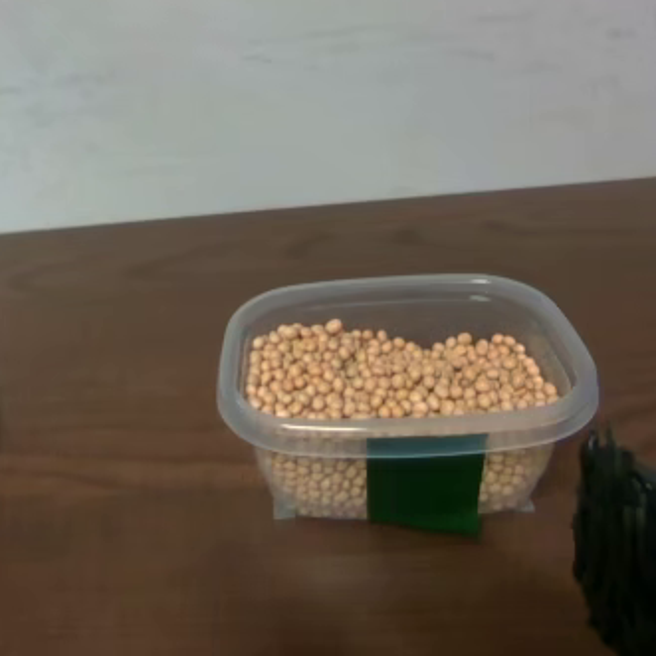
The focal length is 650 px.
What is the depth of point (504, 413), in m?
0.251
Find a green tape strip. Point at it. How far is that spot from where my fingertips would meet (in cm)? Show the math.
Where the fingertips would meet: pixel (232, 532), depth ≈ 9.5 cm
Green tape strip: pixel (423, 488), depth ≈ 27.2 cm
Forward = object depth - fingertip depth = 27.2 - 9.5 = 17.7 cm
Right of the fingertips ≈ 8.0 cm
Down from the fingertips ≈ 4.7 cm
Straight-line distance = sqrt(forward^2 + right^2 + down^2) = sqrt(17.7^2 + 8.0^2 + 4.7^2) = 20.0 cm
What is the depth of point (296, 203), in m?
0.613
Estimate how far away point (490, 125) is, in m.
0.562
